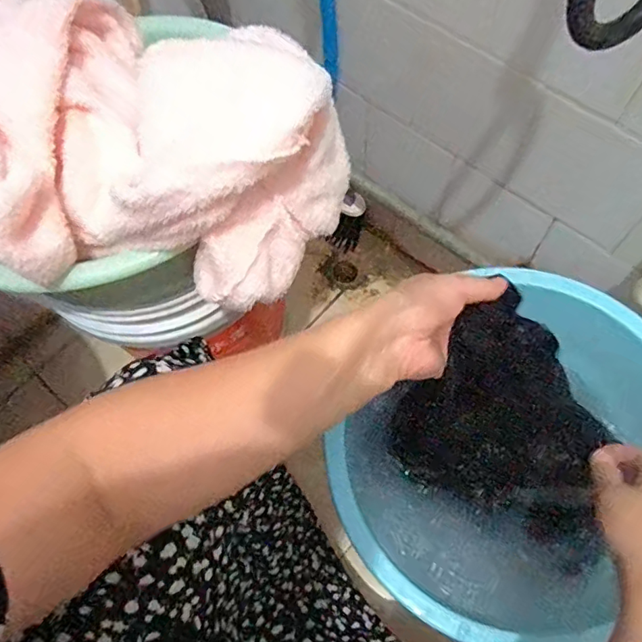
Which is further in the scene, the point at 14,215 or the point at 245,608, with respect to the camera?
the point at 245,608

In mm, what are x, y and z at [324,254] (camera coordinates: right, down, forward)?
(6, -123, 996)

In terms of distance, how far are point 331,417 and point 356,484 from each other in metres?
0.163

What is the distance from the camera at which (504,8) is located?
19.49 inches

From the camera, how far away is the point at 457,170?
702 millimetres

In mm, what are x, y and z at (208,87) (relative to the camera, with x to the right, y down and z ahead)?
(-77, -159, 368)

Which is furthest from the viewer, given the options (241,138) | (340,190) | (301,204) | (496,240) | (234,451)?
(496,240)

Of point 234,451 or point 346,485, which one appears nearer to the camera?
point 234,451

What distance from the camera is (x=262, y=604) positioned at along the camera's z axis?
0.490 metres

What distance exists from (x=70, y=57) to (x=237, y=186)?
0.630 ft

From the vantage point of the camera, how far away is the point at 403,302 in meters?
0.341

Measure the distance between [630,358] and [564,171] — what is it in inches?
8.69

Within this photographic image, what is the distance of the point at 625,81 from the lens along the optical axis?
464 mm

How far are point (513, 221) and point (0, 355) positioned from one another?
2.569 ft

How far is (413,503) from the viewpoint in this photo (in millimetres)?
485

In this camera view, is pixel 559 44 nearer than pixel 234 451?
No

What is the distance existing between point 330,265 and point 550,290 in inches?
20.60

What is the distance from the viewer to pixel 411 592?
43.1 centimetres

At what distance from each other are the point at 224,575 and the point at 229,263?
0.251 meters

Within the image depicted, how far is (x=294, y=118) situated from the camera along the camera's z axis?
35.1 cm

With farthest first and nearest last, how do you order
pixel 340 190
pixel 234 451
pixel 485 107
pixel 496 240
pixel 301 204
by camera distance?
pixel 496 240 > pixel 485 107 > pixel 340 190 > pixel 301 204 > pixel 234 451

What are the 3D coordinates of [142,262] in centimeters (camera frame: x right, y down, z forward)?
(-14.4, -4.5, 42.1)

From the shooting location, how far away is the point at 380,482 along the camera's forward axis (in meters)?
0.483
